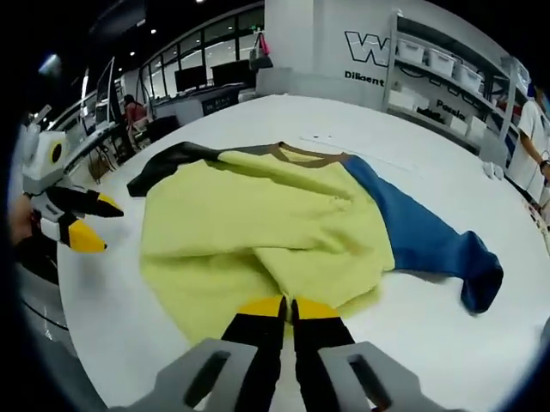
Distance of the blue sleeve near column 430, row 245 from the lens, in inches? I'd say 6.4 in.
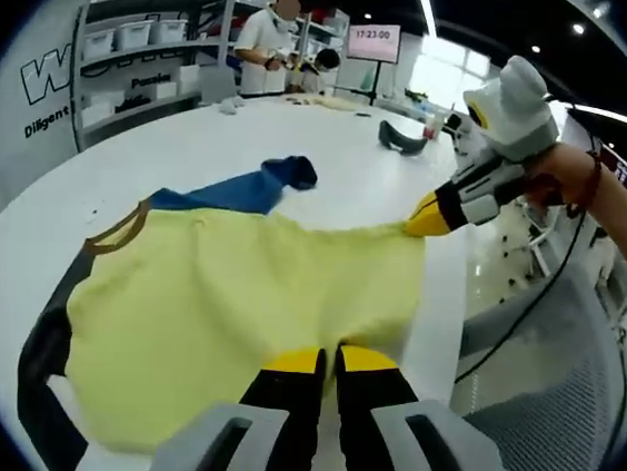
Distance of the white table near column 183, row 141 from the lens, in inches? I'd say 22.0 in.
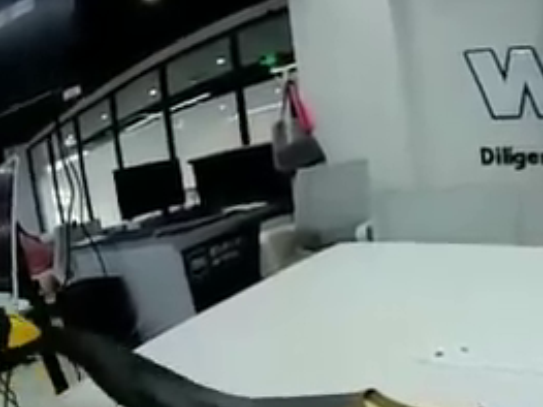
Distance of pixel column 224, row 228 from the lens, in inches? I'd say 96.2 in.
